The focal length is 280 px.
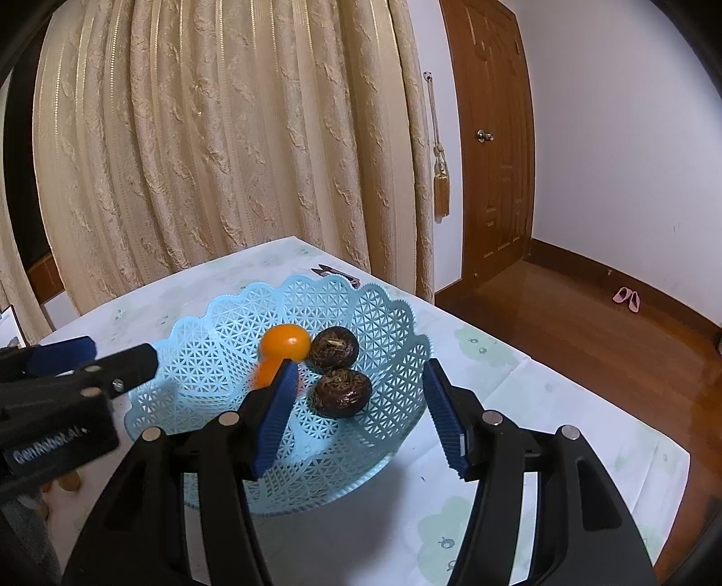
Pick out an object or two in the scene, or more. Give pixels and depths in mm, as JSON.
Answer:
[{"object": "brown fruits", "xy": [336, 350], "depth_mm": 205}, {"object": "wooden floor", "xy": [587, 361], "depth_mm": 1031}, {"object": "light blue lattice basket", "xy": [203, 325], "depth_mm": 226}]

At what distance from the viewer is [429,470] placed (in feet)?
0.45

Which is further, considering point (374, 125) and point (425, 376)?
point (374, 125)

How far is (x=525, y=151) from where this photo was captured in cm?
153.1

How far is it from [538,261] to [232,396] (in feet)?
8.00

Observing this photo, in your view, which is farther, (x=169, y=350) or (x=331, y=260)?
(x=331, y=260)

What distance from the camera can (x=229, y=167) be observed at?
21.85 inches

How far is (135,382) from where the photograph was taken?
0.09m

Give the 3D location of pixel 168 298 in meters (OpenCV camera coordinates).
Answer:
(-0.316, 0.005, 0.386)

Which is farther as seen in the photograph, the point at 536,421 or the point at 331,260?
the point at 331,260

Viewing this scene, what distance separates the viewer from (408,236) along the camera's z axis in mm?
930

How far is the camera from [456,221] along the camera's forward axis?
4.319 ft

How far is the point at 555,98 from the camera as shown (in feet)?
4.09

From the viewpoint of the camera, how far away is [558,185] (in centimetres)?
158.4

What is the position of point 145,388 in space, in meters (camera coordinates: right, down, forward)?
(-0.155, 0.068, 0.149)

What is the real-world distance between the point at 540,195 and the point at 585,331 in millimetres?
1155

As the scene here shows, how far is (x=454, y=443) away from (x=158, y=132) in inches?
32.54

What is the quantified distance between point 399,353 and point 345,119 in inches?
28.96
